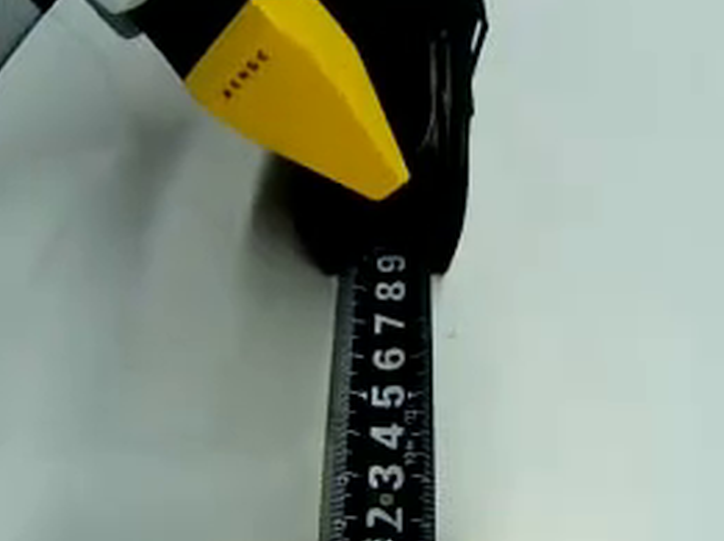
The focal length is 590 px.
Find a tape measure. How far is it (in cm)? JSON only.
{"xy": [381, 389], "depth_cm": 14.1}
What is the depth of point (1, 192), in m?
0.212
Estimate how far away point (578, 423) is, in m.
0.145
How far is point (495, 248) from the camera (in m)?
0.177
